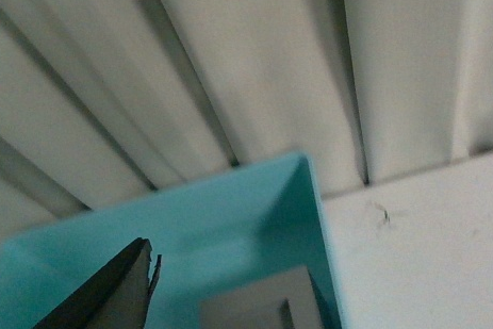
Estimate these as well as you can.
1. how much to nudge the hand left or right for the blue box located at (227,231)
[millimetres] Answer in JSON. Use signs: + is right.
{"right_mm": -57}
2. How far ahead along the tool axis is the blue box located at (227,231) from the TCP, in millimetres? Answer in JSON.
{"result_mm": 260}
